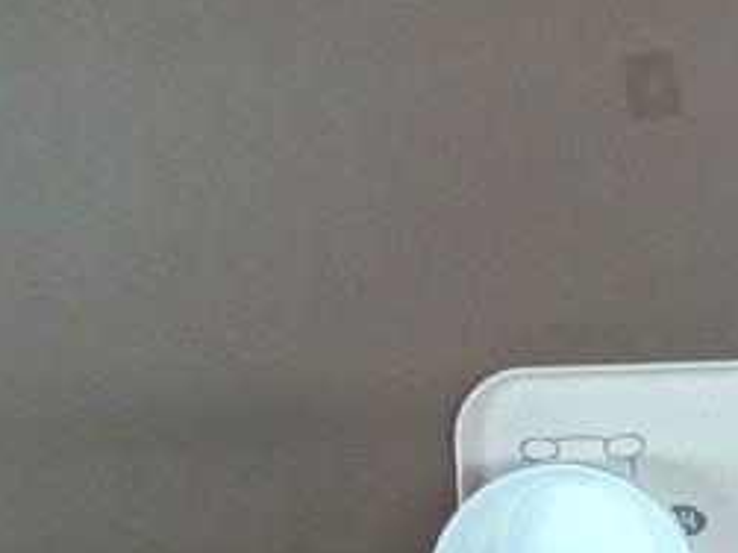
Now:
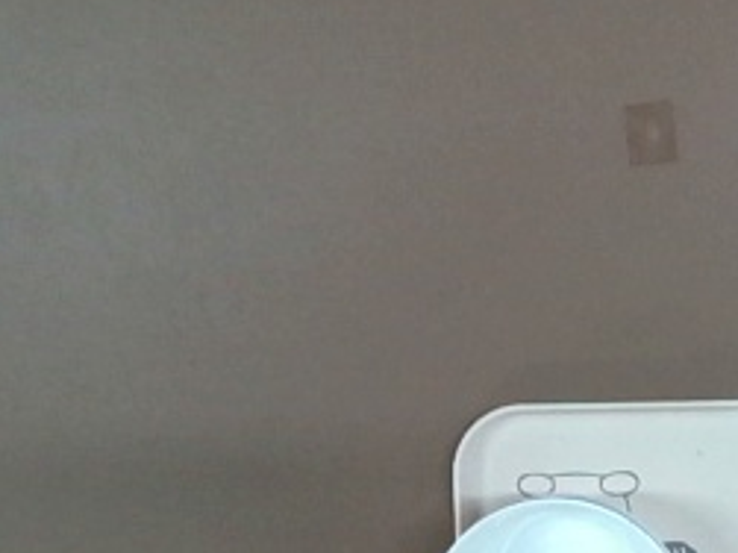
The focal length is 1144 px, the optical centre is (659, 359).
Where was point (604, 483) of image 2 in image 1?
[609, 447]
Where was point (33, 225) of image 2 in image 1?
[18, 189]
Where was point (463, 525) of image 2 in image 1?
[465, 491]
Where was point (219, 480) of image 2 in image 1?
[216, 449]
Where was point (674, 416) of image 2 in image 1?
[680, 377]
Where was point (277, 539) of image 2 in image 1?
[277, 508]
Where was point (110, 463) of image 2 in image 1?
[105, 432]
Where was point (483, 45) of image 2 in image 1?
out of view
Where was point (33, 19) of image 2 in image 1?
out of view
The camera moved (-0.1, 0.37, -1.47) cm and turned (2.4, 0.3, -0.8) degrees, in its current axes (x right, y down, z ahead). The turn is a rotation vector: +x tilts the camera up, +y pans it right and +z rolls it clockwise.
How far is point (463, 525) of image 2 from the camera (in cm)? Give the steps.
In image 1: (465, 491)
Lens distortion: small
With the camera's turn undone = (465, 491) rotated by (-2.4, -0.3, 0.8) degrees = (456, 537)
Shift in y = 537 - 525 = 12 px
Pixels from centre = 537 - 359 = 178 px
Depth = (focal length * move down - pixels from centre * move ahead) / shift = (1144 * 0.37 - 178 * (-1.47)) / 12 = (423.28 - (-261.66)) / 12 = 684.94 / 12 = 57.1 cm
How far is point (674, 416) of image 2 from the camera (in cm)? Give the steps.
In image 1: (680, 377)
Lens distortion: small
With the camera's turn undone = (680, 377) rotated by (-2.4, -0.3, 0.8) degrees = (673, 425)
Shift in y = 425 - 416 = 9 px, too small to triangulate
Estimated depth ≈ 55.7 cm
